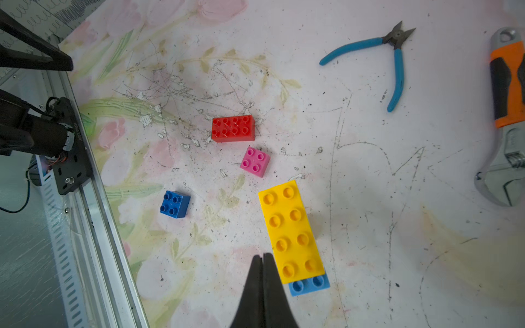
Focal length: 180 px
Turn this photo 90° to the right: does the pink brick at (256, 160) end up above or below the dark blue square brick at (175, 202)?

Below.

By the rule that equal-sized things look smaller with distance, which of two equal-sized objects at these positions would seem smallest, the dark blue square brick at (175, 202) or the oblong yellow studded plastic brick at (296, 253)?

The dark blue square brick.

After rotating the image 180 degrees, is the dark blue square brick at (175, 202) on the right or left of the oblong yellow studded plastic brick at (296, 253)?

Right.

